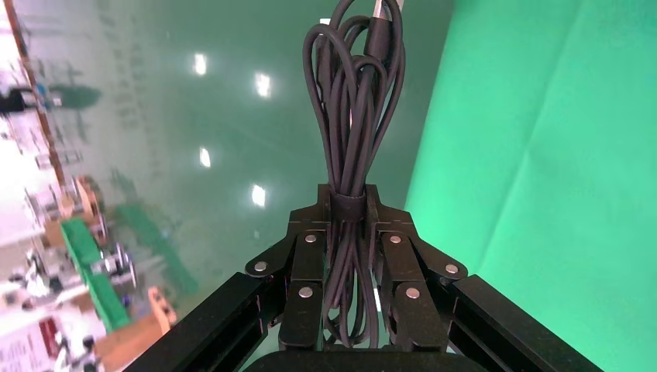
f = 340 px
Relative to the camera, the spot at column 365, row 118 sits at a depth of 5.4 in.
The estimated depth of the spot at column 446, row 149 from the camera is 14.2 in.
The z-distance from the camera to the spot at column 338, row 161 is 5.9 in.
